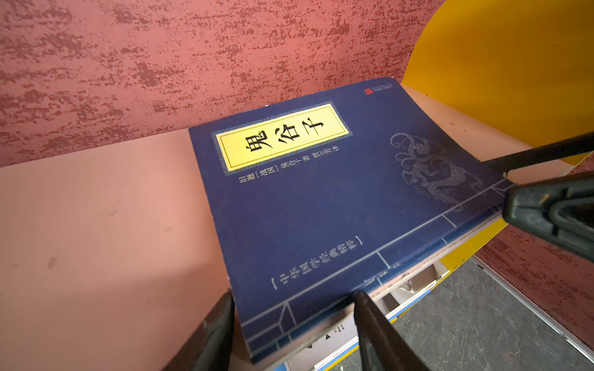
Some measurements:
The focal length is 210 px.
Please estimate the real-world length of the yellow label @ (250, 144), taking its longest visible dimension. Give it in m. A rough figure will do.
That's around 0.09 m.
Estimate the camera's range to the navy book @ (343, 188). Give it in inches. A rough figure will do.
That's 5 in.
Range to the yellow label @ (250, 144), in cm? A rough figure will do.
That's 14 cm.
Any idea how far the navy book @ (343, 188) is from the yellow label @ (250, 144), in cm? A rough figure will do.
Estimated: 7 cm.
